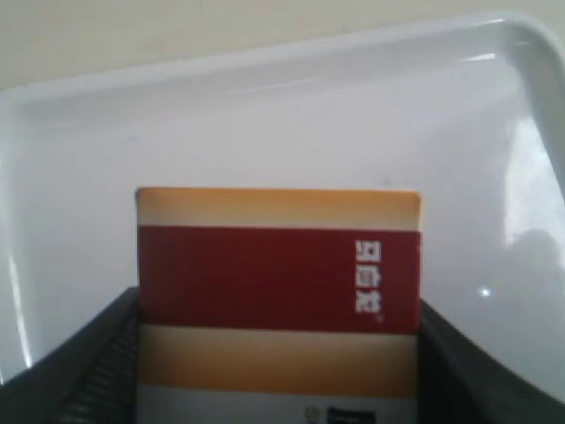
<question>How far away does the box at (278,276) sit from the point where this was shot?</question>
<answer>The camera sees the box at (278,276) at a depth of 3.9 in.</answer>
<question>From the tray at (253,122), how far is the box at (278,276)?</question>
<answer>Taking depth into account, the tray at (253,122) and the box at (278,276) are 4.8 in apart.</answer>
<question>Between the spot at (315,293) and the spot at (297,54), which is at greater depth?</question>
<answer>For the spot at (315,293) versus the spot at (297,54), the deeper object is the spot at (297,54).</answer>
